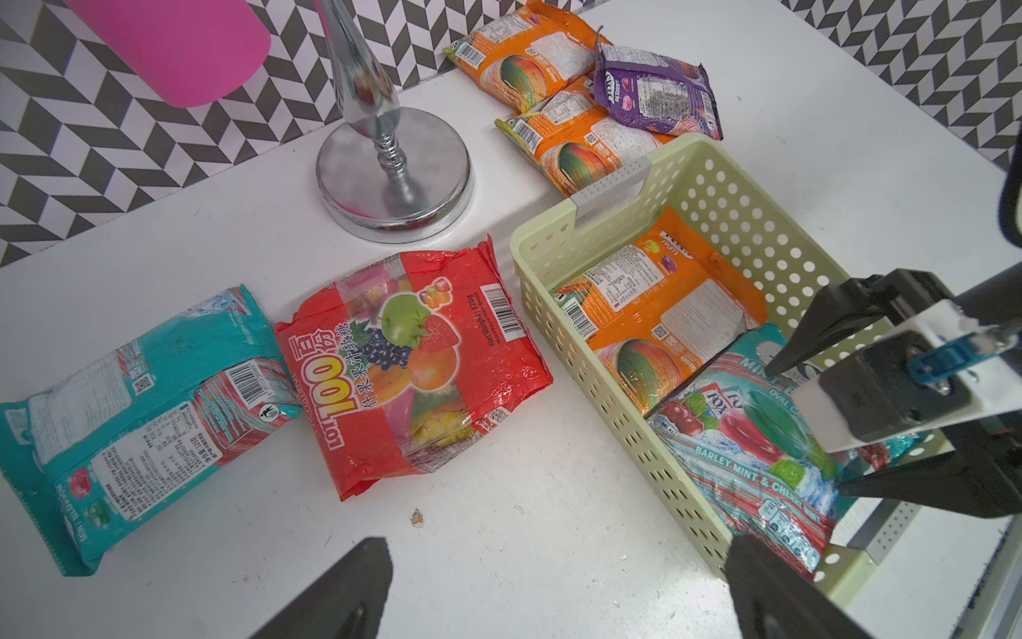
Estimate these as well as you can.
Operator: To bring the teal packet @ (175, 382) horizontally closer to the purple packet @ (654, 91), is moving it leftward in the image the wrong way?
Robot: Yes.
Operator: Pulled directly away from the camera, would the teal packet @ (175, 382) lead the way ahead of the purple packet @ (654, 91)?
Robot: No.
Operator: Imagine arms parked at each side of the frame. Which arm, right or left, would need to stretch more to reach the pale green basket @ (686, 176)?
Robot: Left.
